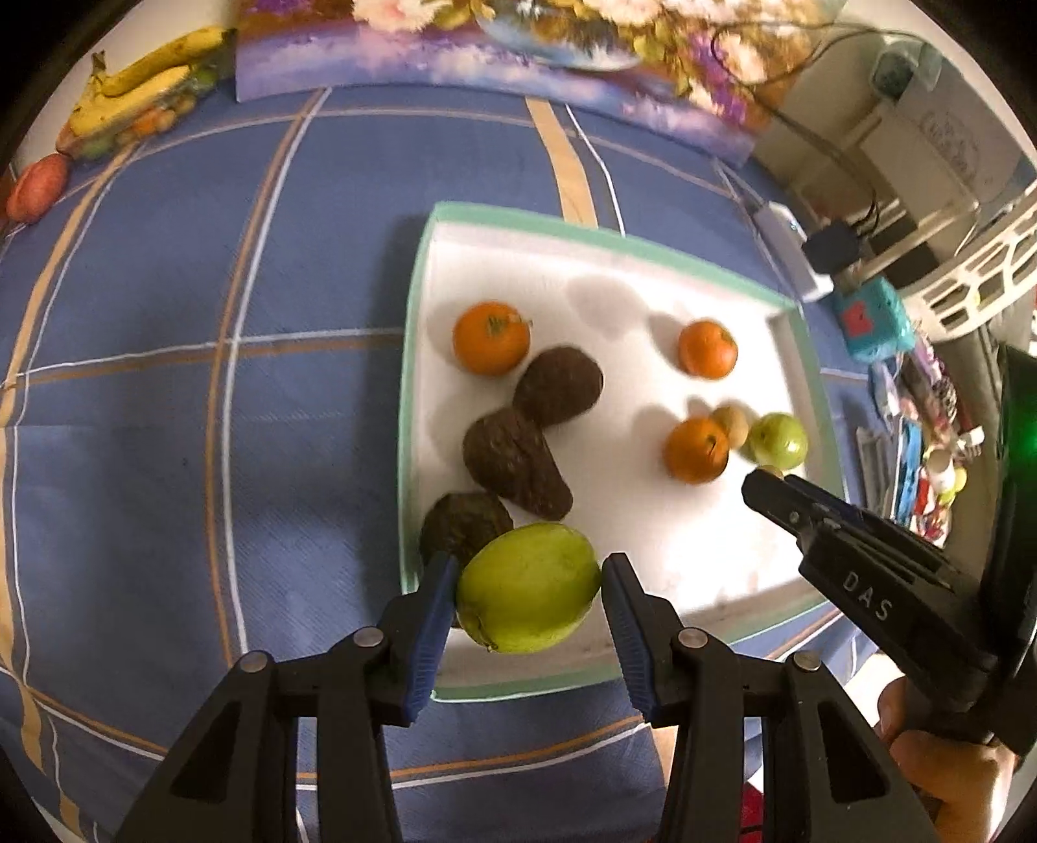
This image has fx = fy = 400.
Tell me how wide the orange @ (x=491, y=334) is. Spell it out.
Answer:
three centimetres
